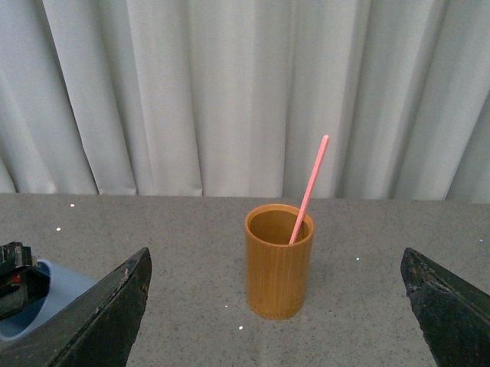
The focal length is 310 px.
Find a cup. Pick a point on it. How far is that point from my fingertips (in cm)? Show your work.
Where the fingertips would meet: at (269, 255), depth ≈ 10.0 cm
Cup: at (278, 264), depth ≈ 34.3 cm
Ahead = object depth − fingertip depth = 34.3 − 10.0 = 24.3 cm
Right of the fingertips ≈ 3.0 cm
Down from the fingertips ≈ 6.4 cm
Straight-line distance = √(ahead² + right² + down²) = √(24.3² + 3.0² + 6.4²) = 25.3 cm
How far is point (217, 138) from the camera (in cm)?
60.7
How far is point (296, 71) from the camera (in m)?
0.563
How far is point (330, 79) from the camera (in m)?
0.537
